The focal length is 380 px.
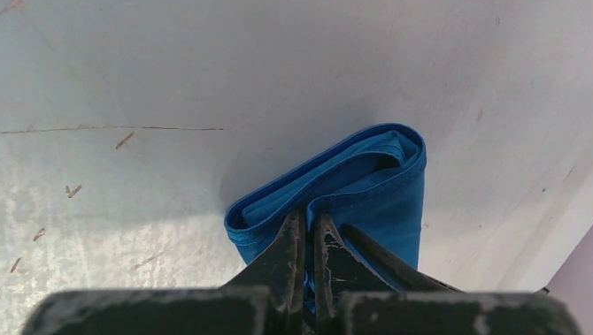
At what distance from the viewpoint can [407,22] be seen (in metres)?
0.14

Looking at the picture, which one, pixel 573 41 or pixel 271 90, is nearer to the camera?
pixel 271 90

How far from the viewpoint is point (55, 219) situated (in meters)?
0.11

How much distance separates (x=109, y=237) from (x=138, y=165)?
0.085 feet

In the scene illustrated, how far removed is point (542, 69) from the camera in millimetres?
217

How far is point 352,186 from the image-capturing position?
0.15 meters

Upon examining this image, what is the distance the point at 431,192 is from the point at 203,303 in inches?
8.15

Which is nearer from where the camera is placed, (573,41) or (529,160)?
(573,41)

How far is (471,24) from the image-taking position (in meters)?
0.16

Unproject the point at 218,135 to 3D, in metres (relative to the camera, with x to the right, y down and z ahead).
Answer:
(-0.024, -0.010, 0.121)

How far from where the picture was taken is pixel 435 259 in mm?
283

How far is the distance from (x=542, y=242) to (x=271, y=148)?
0.47m

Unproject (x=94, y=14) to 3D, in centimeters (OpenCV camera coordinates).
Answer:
(-4.5, -3.4, 8.7)

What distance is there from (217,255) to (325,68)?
0.08 metres

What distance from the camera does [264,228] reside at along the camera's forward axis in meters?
0.13

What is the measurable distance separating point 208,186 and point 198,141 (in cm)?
1.8

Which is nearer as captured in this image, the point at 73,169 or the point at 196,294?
the point at 196,294

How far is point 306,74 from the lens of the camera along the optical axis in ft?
0.42

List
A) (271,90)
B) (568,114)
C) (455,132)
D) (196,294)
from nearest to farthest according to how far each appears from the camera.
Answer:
(196,294) < (271,90) < (455,132) < (568,114)

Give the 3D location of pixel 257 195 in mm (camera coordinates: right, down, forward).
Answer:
(-14, 10, 141)

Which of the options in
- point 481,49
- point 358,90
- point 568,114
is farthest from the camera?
point 568,114

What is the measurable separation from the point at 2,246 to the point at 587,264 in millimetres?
836

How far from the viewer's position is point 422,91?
0.17 meters
